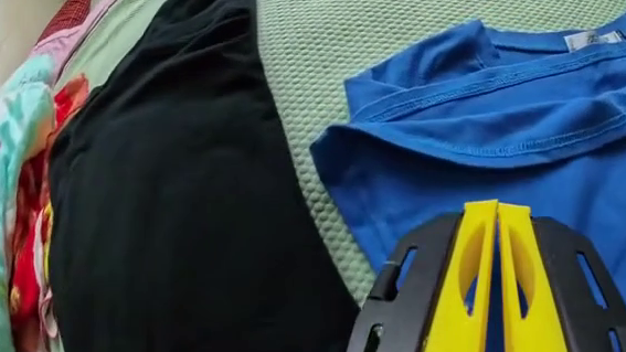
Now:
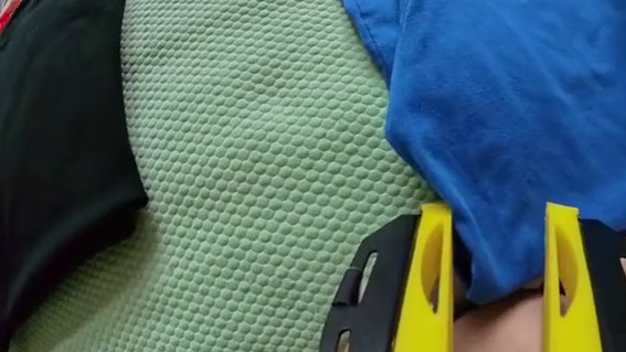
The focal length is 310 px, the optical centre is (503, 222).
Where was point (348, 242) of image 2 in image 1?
out of view
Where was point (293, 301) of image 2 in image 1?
out of view
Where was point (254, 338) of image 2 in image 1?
out of view
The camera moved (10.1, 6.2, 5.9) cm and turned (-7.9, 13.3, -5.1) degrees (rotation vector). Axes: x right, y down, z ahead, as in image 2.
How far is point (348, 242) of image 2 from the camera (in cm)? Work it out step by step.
Same point in image 1: out of view, so can't triangulate
Depth by eye ≈ 18.4 cm
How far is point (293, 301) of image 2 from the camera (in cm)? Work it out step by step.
Same point in image 1: out of view, so can't triangulate
Depth by eye ≈ 16.9 cm
